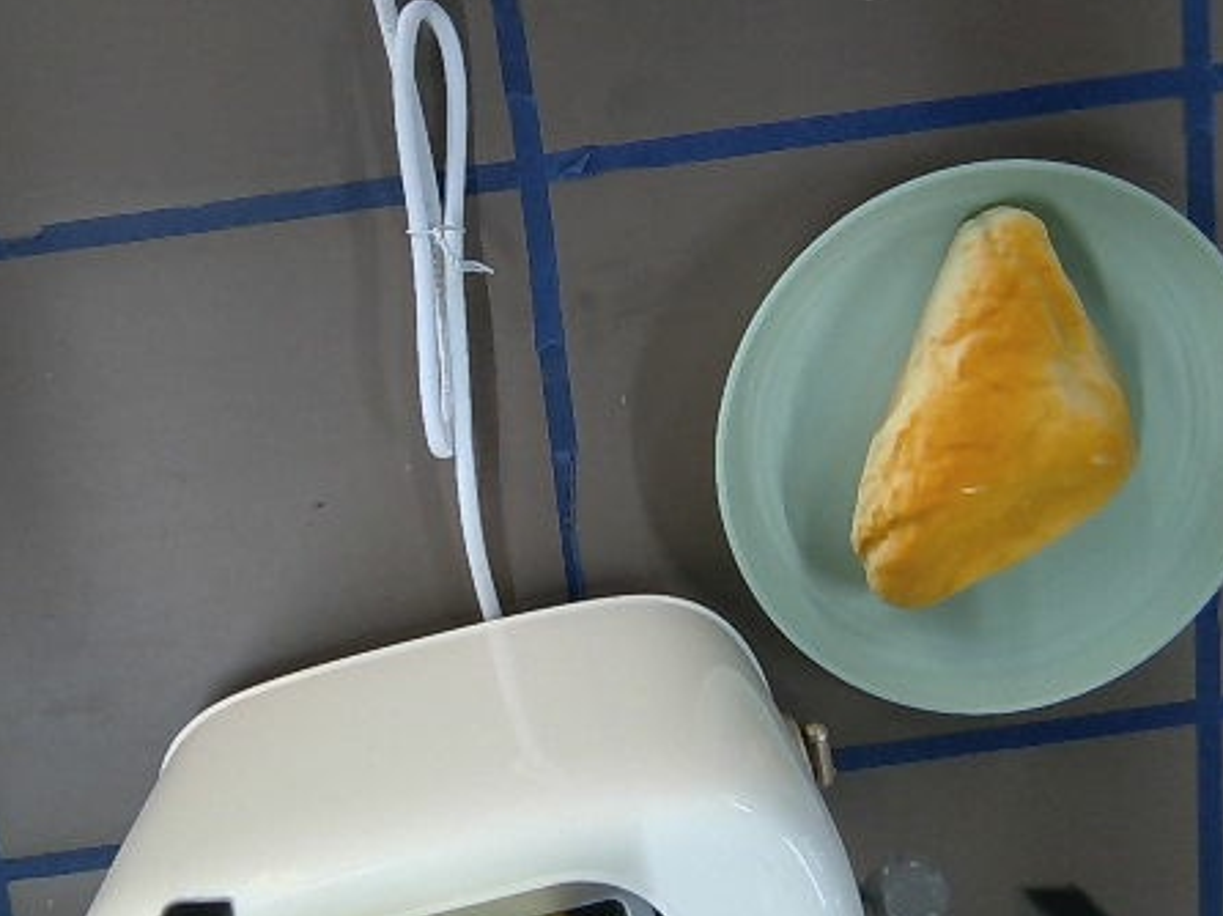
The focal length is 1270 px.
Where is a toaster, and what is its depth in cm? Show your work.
Position in the image: (590, 763)
Opposite edges: (116, 857), (845, 857)
Size in the image = 845 - 116 = 729 px
Real size ≈ 21.3 cm
Distance from the camera = focal length * real size / size in the image = 1270 * 21.3 / 729 = 37.1 cm
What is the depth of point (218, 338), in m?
0.460
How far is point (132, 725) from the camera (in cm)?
49.0
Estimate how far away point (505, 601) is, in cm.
48.2
